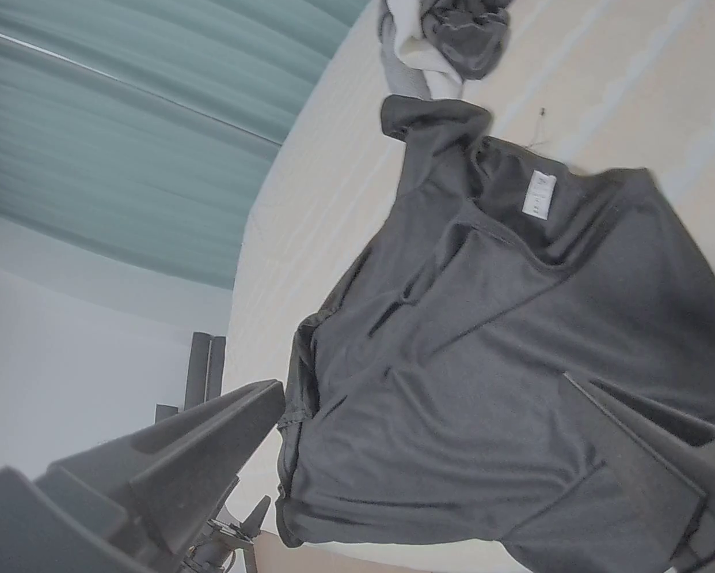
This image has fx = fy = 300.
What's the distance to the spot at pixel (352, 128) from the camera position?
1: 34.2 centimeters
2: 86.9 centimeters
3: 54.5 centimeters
3

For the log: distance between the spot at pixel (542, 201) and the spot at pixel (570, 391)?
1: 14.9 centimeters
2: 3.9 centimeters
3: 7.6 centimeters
1

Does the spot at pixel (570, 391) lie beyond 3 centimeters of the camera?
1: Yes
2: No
1

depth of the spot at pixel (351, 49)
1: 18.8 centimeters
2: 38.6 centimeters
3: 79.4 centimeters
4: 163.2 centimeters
3

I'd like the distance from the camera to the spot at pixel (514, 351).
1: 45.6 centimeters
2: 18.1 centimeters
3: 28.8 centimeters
2

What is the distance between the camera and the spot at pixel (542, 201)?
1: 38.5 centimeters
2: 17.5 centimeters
2

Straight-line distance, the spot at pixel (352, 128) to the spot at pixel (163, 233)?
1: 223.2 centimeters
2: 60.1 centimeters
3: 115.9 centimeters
1

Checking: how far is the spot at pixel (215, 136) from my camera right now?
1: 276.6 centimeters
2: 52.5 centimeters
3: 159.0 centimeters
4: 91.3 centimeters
3

